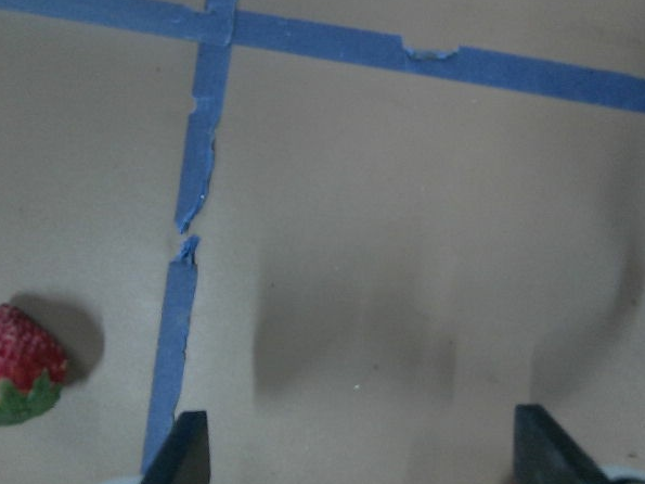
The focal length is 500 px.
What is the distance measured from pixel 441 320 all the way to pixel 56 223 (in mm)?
127

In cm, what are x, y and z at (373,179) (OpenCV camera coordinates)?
(1.6, -1.9, 15.4)

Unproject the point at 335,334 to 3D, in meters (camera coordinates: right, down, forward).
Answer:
(0.004, 0.030, 0.162)

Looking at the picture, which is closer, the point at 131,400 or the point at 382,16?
the point at 382,16

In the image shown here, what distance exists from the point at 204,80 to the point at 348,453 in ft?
0.420

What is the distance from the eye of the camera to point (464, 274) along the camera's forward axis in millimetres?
156

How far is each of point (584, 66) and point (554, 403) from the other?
0.103m

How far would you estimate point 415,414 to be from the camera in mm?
164

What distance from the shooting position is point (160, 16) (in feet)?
0.492

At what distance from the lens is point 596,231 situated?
0.497 feet

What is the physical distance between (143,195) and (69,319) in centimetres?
4.9

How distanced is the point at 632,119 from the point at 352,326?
0.103m

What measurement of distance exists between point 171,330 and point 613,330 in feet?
0.457

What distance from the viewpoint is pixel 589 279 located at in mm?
154

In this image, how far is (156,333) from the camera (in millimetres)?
165

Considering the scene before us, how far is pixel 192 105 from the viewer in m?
0.153

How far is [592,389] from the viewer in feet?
0.522

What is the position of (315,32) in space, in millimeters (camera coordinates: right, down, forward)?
(-2, -62, 148)

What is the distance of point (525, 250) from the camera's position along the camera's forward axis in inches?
6.06
